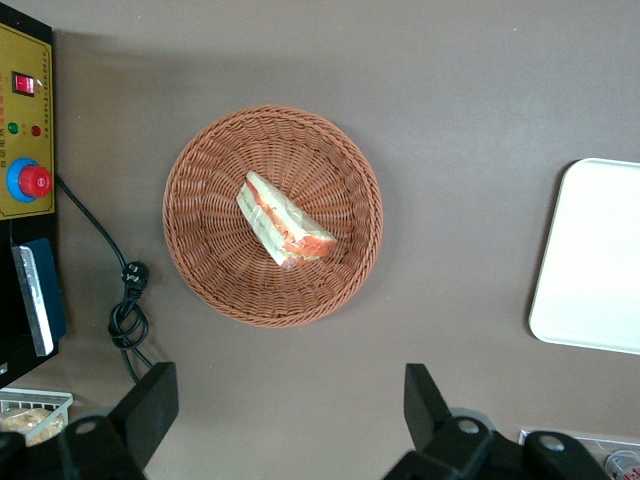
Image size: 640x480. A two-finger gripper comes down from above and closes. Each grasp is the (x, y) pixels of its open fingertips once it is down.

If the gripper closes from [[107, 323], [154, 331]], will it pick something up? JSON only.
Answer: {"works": true}

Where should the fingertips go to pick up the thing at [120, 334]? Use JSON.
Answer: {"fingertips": [[113, 294], [157, 298]]}

